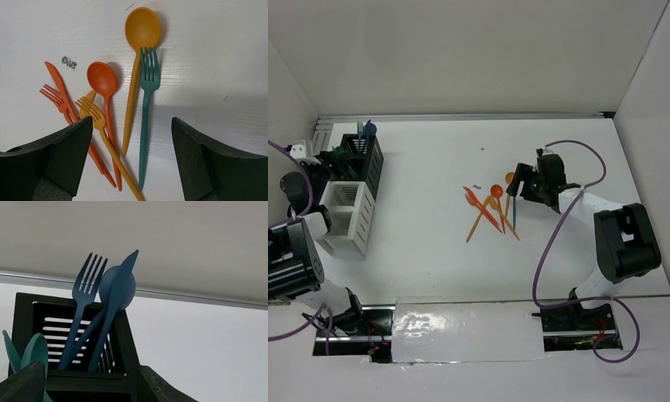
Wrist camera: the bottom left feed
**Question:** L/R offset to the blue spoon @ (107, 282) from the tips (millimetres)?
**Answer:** right: 11 mm

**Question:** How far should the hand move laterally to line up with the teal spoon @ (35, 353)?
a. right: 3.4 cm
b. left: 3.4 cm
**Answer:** b

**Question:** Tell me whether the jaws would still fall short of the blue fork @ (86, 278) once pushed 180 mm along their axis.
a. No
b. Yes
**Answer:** a

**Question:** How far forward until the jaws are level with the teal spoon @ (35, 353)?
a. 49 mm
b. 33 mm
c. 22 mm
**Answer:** c

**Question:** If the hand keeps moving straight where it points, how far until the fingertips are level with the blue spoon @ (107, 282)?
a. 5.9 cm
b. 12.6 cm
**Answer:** b

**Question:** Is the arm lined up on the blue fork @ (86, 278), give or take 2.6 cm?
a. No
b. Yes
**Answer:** a

